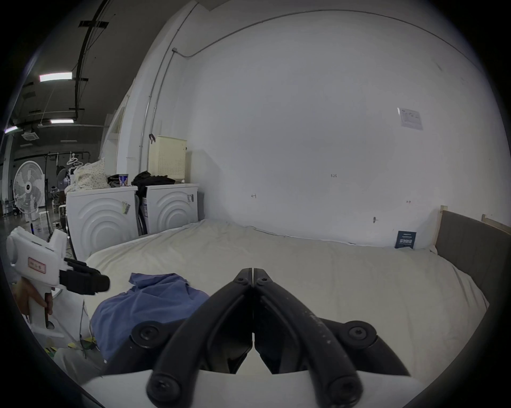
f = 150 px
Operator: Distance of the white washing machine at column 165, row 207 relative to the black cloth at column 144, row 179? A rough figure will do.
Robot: 31 cm
